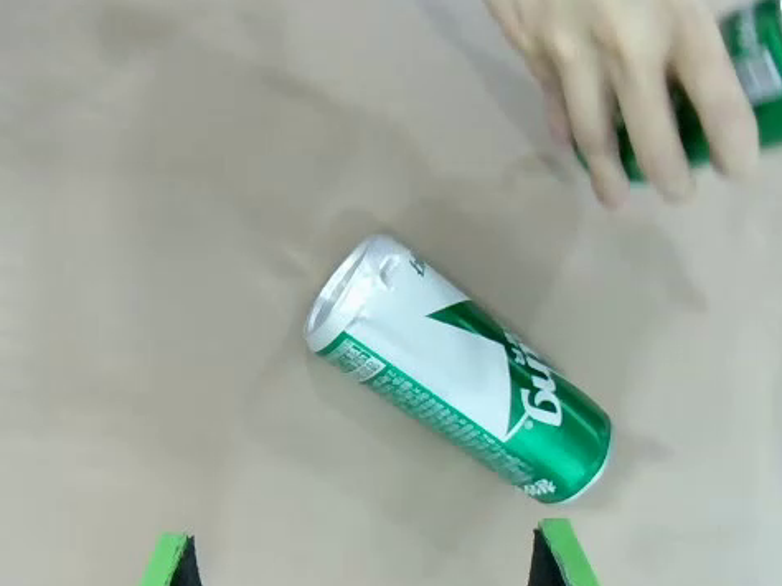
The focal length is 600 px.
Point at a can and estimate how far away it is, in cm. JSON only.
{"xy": [390, 321], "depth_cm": 20.6}
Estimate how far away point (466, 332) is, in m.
0.21
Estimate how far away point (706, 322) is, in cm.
32.3
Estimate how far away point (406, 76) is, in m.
0.25
